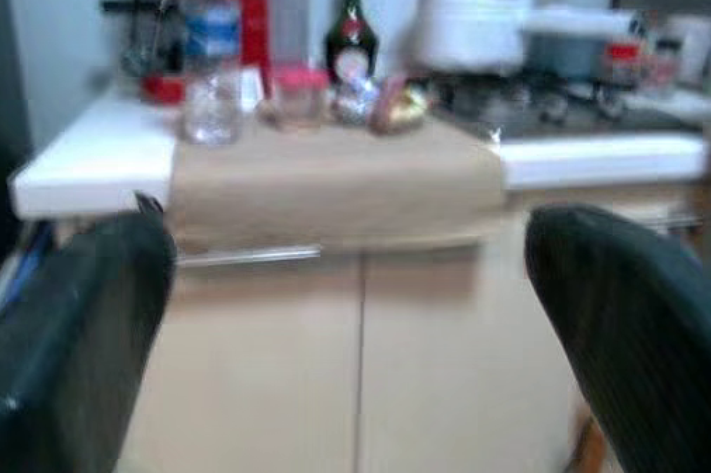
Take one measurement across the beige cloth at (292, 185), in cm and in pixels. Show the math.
Actual size ≈ 32.5 cm
Edge pixels: (171, 187), (501, 182)
Apparent size = √((501 − 171)² + (187 − 182)²) = 330 px
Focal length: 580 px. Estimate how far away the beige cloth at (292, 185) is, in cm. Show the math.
Depth = focal length × actual size / apparent size = 580 × 32.5 / 330 = 57.1 cm
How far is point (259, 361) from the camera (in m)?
0.631
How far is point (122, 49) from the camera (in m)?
1.033
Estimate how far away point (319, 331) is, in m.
0.633
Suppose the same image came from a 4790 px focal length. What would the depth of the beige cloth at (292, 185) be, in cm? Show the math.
Depth = focal length × actual size / apparent size = 4790 × 32.5 / 330 = 471.7 cm
